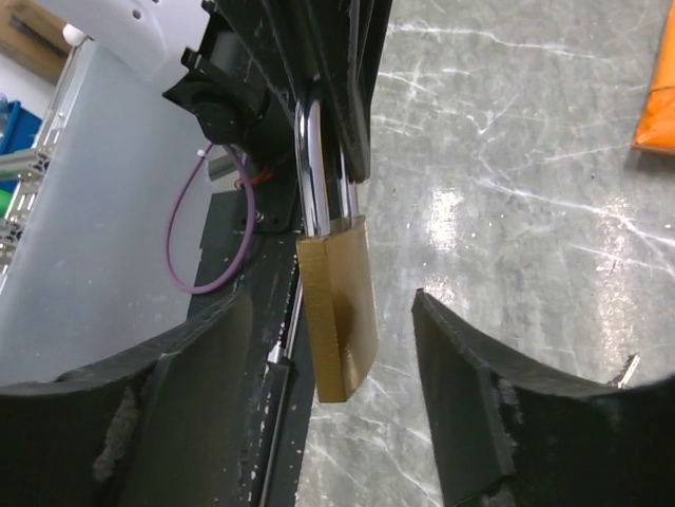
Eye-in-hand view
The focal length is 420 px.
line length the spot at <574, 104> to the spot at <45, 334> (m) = 0.631
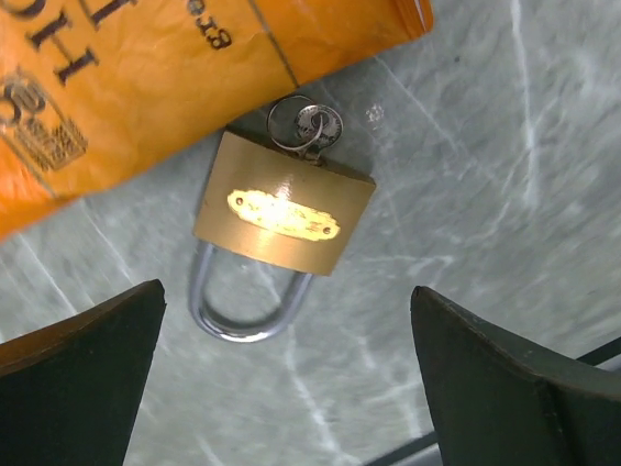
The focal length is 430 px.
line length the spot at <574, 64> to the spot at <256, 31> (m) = 0.130
